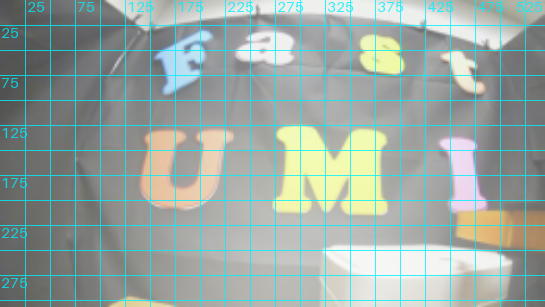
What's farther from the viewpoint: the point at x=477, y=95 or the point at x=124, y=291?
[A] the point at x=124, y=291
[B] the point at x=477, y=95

[B] the point at x=477, y=95

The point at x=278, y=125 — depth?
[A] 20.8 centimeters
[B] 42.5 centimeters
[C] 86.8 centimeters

[C] 86.8 centimeters

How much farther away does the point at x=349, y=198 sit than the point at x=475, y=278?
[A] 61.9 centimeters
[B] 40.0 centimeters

[A] 61.9 centimeters

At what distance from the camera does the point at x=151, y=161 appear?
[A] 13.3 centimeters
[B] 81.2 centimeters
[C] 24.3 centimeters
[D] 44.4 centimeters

[B] 81.2 centimeters

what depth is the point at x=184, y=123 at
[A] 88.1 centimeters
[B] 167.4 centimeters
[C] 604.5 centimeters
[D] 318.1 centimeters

[A] 88.1 centimeters

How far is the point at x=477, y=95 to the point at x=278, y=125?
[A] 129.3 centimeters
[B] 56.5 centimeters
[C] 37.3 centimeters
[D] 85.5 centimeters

[D] 85.5 centimeters

